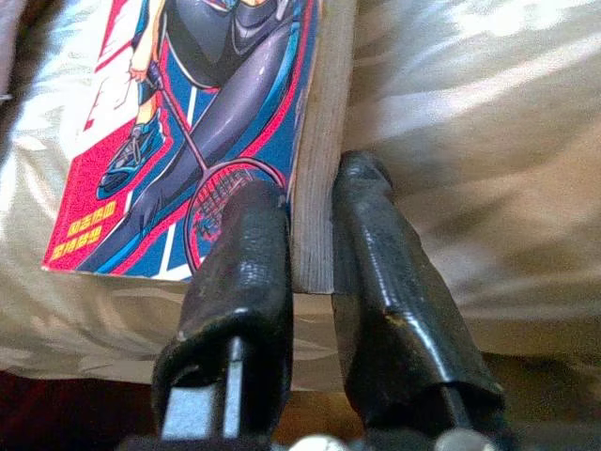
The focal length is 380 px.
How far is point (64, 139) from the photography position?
19.6 centimetres

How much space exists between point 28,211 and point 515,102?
214 mm

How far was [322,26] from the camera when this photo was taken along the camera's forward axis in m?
0.109

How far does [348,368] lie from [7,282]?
0.630 ft

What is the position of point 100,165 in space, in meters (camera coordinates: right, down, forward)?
(-0.093, -0.027, 0.175)

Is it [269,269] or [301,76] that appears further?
[301,76]

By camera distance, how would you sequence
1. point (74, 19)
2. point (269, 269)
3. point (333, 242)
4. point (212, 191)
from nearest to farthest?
point (269, 269)
point (333, 242)
point (212, 191)
point (74, 19)

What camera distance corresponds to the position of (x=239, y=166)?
0.382ft

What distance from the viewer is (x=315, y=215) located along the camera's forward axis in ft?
0.286

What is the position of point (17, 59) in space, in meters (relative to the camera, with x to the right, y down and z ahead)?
(-0.167, -0.097, 0.223)

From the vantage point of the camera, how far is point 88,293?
0.569 feet

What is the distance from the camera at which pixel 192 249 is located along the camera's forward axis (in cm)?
12.0

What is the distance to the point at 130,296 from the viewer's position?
165 millimetres

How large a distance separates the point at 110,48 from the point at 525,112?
20.6 cm

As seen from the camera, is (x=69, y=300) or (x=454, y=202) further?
(x=69, y=300)

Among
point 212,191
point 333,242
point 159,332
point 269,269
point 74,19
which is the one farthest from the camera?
point 74,19

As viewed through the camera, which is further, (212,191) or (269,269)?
(212,191)

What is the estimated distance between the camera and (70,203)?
0.173m

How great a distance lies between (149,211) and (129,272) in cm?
2.3

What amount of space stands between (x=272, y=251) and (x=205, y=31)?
13.3 centimetres

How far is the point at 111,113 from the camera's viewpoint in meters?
0.186

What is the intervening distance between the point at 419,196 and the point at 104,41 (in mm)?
198

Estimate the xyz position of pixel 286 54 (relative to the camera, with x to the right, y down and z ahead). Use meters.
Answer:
(-0.004, -0.052, 0.116)
